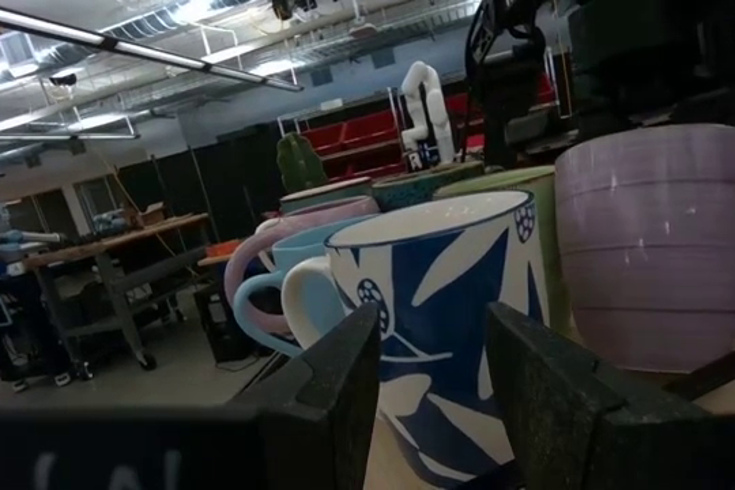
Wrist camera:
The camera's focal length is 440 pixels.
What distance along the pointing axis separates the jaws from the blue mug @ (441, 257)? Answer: ~0.034 m
